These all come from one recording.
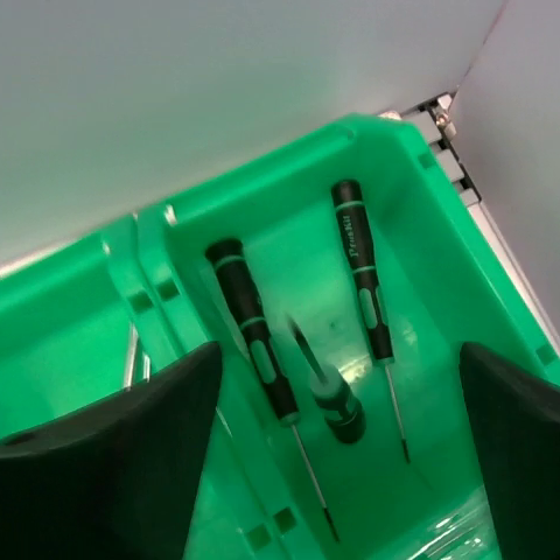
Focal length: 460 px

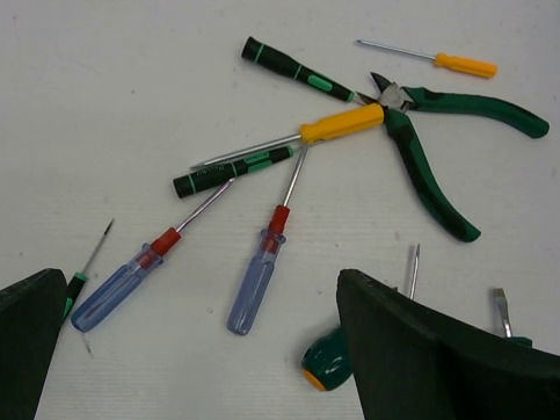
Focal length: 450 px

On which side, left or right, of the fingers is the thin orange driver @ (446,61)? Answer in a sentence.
Relative to the end effector, the thin orange driver @ (446,61) falls on the right.
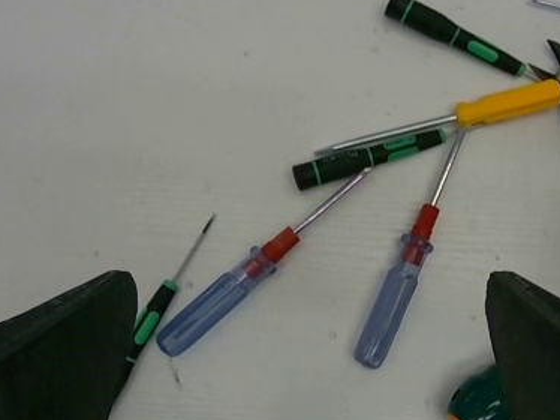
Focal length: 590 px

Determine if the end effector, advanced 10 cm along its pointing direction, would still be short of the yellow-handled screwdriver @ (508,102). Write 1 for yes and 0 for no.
1
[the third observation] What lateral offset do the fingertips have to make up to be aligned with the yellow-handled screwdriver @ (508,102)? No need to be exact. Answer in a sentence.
Taken left-right from the claw, the yellow-handled screwdriver @ (508,102) is located 12 cm right.
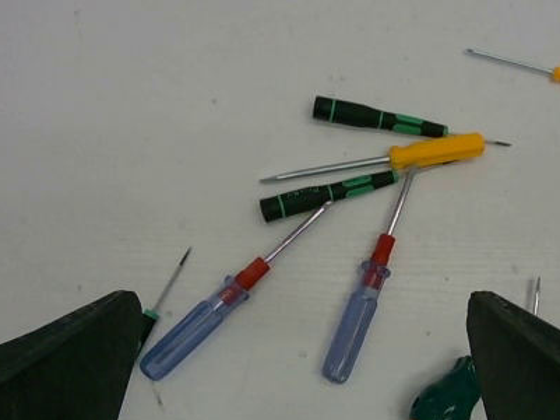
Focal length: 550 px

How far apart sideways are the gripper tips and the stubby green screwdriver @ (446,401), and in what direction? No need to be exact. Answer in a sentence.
The horizontal offset in the image from the tool tip to the stubby green screwdriver @ (446,401) is 8 cm right.
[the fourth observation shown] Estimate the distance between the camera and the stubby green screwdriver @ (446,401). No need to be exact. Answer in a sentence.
The distance between the camera and the stubby green screwdriver @ (446,401) comes out to 33 cm.
